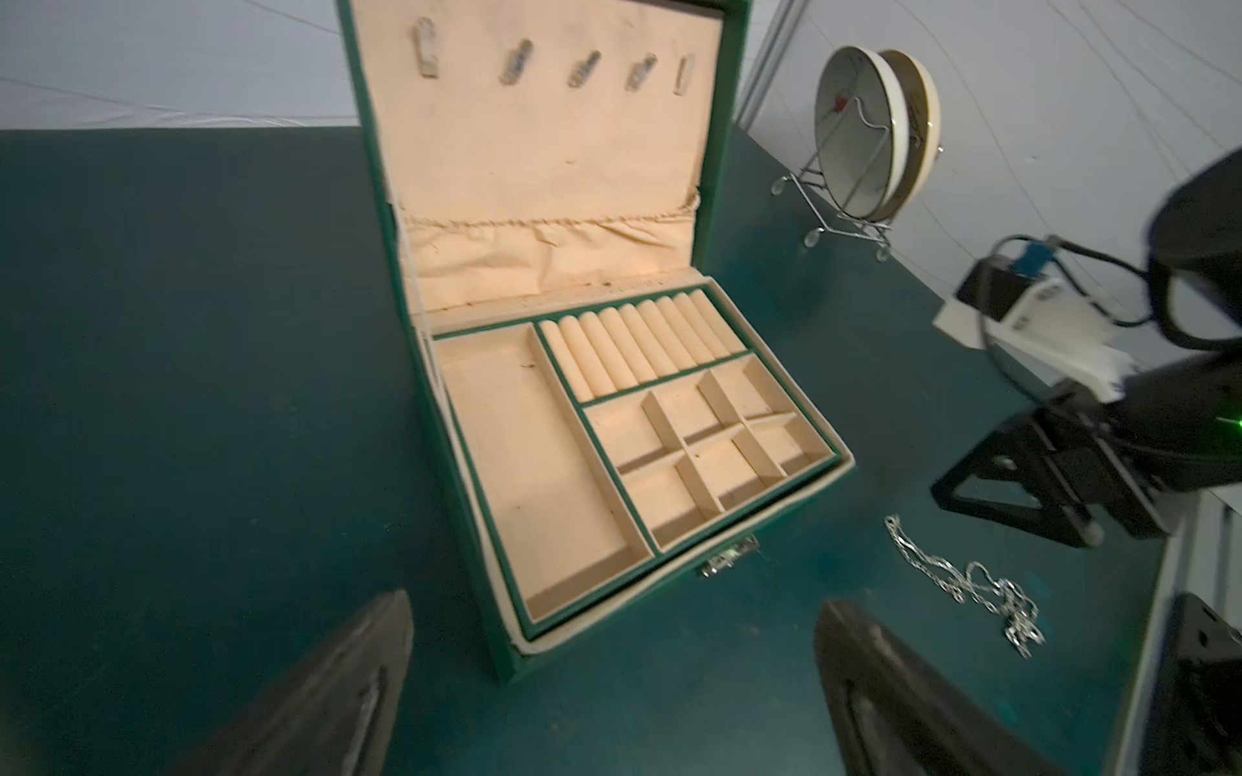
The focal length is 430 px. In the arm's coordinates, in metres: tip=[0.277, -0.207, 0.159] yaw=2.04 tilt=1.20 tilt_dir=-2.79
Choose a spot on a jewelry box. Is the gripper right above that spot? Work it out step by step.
Jewelry box: at (496, 605)
Where the gripper would land: (525, 704)
Offset right in the image ≈ -0.023 m
Offset up in the image ≈ 0.026 m
Image right, in the arm's axes = (cos(yaw), sin(yaw)) = (cos(2.04), sin(2.04)) = (-0.452, 0.892)
Image up, in the arm's axes = (-sin(yaw), cos(yaw)) = (-0.892, -0.452)
Move = offset right × image right + offset up × image up = -0.023 × (-0.452, 0.892) + 0.026 × (-0.892, -0.452) = (-0.013, -0.032) m
Target = tip + move = (0.277, -0.207) + (-0.013, -0.032) = (0.264, -0.239) m
Distance to move = √((-0.013)² + (-0.032)²) = 0.035 m
Lined up (within 0.02 m)? 0.035 ≥ 0.02, so no
